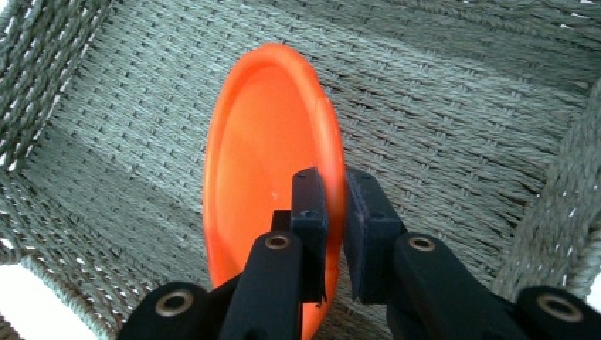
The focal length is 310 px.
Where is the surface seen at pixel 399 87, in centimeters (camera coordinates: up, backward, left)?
(5.3, -19.8, -6.4)

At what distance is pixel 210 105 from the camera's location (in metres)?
0.241

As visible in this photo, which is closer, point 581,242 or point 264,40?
point 581,242

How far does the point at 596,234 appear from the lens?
4.17 inches

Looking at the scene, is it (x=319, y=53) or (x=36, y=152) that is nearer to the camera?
(x=319, y=53)

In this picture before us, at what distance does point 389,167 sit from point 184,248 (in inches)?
6.08

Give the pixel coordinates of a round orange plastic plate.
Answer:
(271, 170)

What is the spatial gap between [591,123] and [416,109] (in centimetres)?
8.2

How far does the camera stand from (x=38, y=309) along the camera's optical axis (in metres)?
0.265

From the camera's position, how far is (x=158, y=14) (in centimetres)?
27.4

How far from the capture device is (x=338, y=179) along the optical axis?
91 mm

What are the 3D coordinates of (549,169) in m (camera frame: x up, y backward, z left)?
(0.000, -0.165, -0.134)

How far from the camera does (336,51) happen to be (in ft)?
0.707

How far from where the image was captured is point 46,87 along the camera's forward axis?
27.2 centimetres

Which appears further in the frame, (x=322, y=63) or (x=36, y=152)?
(x=36, y=152)

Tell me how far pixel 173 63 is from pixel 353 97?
158 millimetres

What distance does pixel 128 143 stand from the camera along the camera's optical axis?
0.258m
